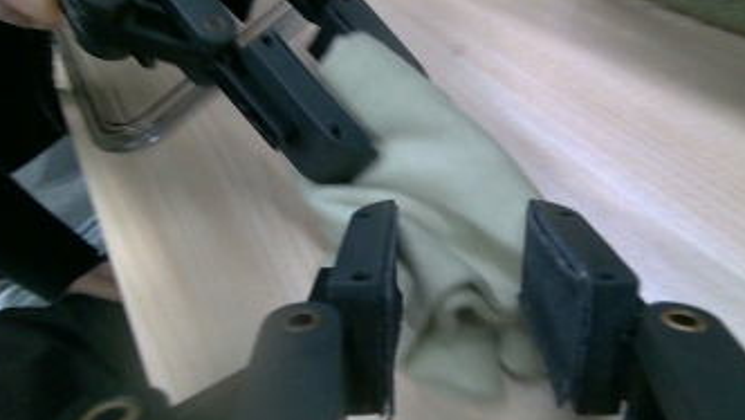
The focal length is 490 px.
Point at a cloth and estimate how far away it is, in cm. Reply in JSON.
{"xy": [461, 189], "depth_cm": 9.6}
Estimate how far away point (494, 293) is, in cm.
9.4
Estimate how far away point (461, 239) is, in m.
0.097
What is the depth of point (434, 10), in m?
0.193
